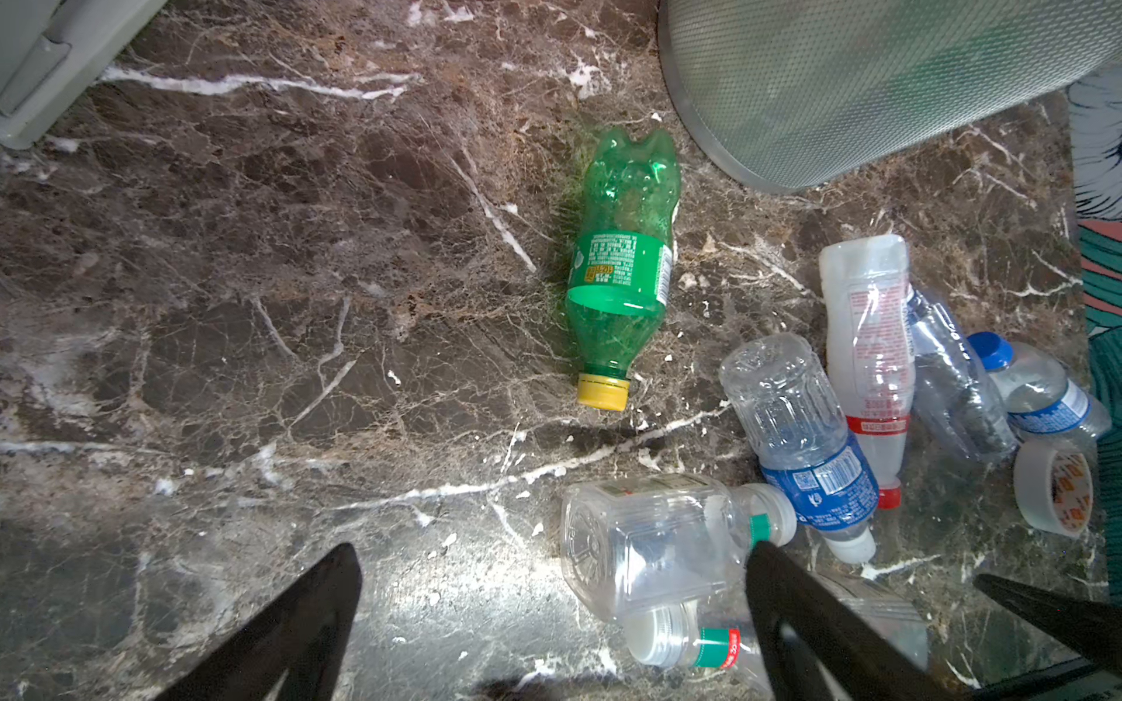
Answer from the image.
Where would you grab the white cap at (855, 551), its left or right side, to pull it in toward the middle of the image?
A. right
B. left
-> B
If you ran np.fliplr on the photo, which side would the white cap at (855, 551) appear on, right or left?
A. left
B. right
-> A
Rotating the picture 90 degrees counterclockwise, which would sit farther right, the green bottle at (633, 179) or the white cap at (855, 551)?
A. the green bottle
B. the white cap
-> B
